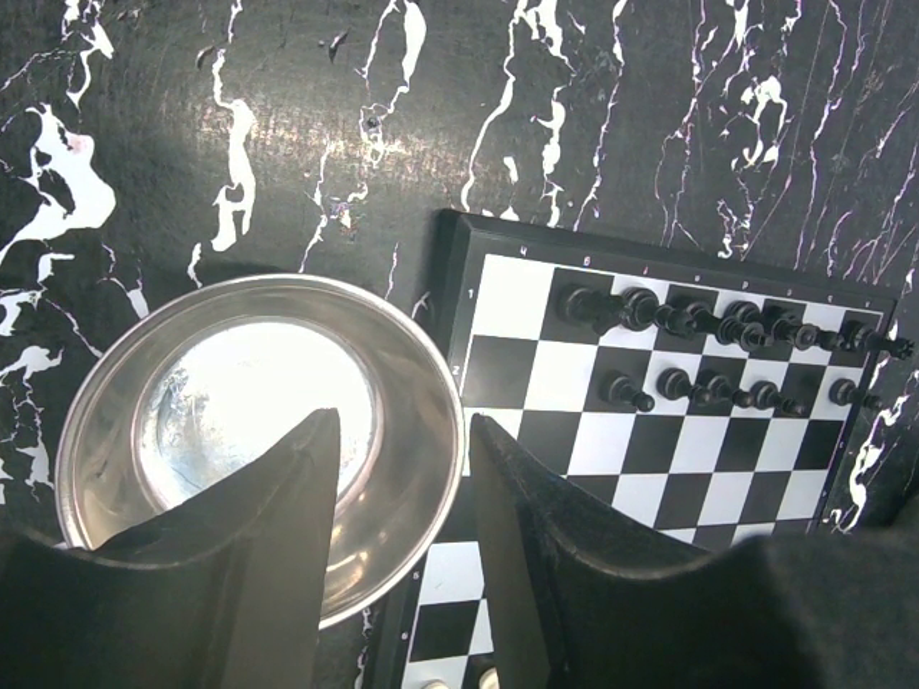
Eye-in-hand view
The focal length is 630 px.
Which lateral direction should the end effector move to get clear of the steel bowl located at (272, 348)? Right.
In this shot, which object is farther from the gripper's fingertips, the board located at (715, 470) or the black pawn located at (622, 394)? The board.
For reaching the steel bowl located at (272, 348), does the board located at (715, 470) go up or down in the picture? Up.
